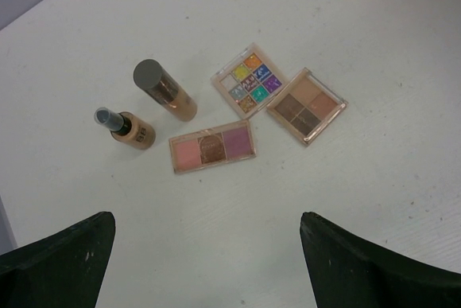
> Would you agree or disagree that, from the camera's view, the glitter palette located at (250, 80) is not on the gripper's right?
disagree
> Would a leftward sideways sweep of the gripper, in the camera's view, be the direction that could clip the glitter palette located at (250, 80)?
no
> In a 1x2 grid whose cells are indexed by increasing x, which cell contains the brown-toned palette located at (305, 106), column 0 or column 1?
column 1
